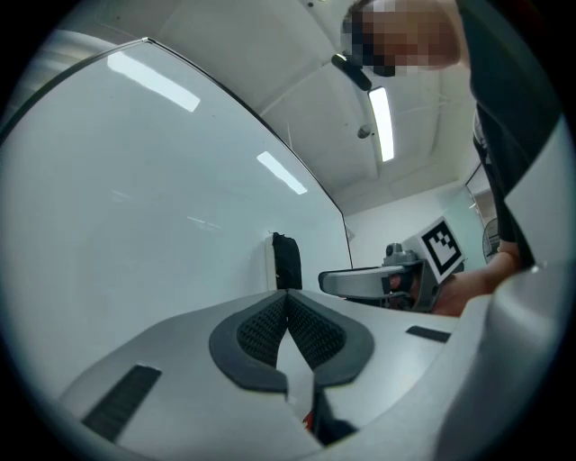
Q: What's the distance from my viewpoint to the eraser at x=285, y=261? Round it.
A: Maybe 0.2 meters.
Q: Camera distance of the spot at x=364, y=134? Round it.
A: About 1.5 meters from the camera.
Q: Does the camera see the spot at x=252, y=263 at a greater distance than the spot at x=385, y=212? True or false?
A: False.
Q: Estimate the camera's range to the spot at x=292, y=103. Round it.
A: Roughly 1.4 meters from the viewpoint.
